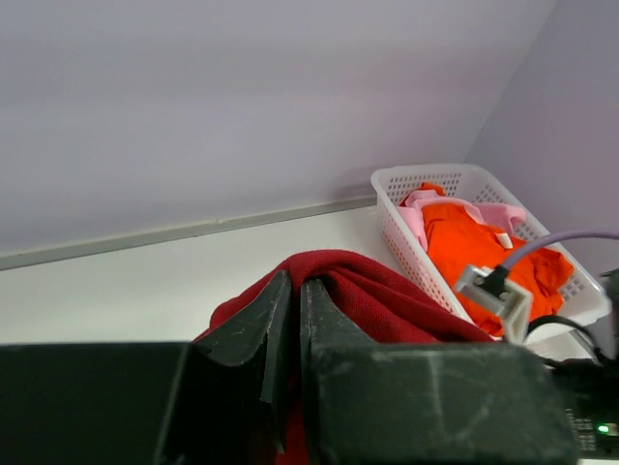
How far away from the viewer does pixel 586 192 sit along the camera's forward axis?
24.82 inches

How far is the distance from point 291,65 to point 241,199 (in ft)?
0.788

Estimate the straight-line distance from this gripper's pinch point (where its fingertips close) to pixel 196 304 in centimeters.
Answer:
41.7

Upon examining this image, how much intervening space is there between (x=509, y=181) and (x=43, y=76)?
0.776 meters

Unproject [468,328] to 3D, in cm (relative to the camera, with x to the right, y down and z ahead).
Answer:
(6.0, 3.5, 14.5)

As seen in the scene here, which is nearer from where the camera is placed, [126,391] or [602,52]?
[126,391]

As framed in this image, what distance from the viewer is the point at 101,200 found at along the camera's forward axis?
545 millimetres

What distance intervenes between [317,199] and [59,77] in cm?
45.0

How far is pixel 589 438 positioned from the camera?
0.234 metres

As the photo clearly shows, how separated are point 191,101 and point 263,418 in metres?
0.501

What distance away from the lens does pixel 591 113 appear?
60.2 centimetres

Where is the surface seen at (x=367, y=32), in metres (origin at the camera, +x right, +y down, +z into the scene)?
(0.077, -0.287, 0.527)

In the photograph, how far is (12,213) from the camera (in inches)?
19.77

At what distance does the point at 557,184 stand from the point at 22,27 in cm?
79.4

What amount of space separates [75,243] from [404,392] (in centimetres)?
65.8

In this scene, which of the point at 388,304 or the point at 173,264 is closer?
the point at 388,304

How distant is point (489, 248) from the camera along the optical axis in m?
0.607

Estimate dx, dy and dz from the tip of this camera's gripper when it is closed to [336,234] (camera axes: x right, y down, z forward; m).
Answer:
(0.048, -0.022, 0.530)

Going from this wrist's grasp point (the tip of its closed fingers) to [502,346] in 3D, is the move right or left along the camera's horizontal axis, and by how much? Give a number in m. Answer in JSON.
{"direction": "right", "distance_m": 0.023}

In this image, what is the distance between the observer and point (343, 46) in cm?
52.9

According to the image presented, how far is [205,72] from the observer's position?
1.560ft

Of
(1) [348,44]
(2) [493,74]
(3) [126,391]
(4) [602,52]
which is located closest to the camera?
(3) [126,391]

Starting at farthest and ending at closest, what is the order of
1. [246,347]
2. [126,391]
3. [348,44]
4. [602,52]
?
[602,52] > [348,44] > [246,347] > [126,391]

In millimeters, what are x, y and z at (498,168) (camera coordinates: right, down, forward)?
(383, -143, 773)

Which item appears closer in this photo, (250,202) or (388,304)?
(388,304)

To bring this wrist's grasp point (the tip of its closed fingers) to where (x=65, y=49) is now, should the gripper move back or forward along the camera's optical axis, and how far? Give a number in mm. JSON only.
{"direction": "forward", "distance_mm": 248}

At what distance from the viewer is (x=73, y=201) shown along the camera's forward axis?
0.527 m
